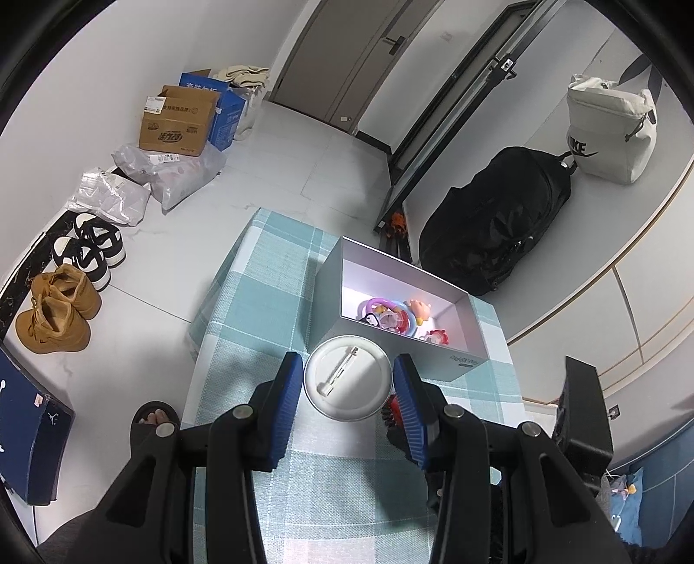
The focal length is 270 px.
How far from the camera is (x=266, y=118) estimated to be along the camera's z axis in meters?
1.575

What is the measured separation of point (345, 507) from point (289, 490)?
0.046 meters

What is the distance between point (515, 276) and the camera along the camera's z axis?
1.867 ft

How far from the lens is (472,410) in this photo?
28.0 centimetres

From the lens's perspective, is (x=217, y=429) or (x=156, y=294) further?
(x=156, y=294)

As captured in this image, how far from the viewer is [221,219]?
0.837 metres

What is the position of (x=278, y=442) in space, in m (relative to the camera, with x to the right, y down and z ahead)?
(-0.021, 0.045, 0.072)

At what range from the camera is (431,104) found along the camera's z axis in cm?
159.6

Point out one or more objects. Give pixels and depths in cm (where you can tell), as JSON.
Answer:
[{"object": "black backpack", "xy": [494, 224], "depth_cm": 50.1}, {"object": "white bag", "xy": [606, 129]}, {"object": "grey box", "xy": [329, 294], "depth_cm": 22.6}, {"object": "round white pin badge", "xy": [348, 379], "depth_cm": 11.8}]

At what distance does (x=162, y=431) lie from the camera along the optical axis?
61 mm

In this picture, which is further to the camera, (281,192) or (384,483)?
(281,192)

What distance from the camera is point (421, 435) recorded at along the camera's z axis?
70mm

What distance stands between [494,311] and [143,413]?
0.746 meters

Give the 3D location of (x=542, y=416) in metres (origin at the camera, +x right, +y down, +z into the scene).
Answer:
(1.105, 0.678, 1.087)

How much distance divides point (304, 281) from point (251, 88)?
1.240 meters

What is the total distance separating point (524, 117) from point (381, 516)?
1141mm

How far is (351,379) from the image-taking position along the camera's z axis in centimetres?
11.8

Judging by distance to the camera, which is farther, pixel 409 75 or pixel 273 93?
pixel 273 93
